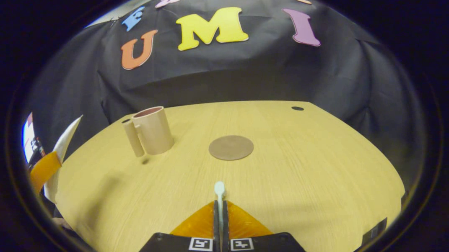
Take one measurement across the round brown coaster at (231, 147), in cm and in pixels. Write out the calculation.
Physical size ≈ 9.6 cm
Edges: (208, 147), (253, 147)
Size in the image = 253 − 208 = 45 px
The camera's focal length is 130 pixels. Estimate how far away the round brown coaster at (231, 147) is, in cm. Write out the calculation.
Distance = focal length × physical size ÷ size in the image = 130 × 9.6 ÷ 45 = 27.7 cm
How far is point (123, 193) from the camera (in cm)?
17.6
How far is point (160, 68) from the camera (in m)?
0.555
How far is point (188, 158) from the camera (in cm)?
26.1
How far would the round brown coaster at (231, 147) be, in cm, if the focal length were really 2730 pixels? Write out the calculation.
Distance = focal length × physical size ÷ size in the image = 2730 × 9.6 ÷ 45 = 582.4 cm
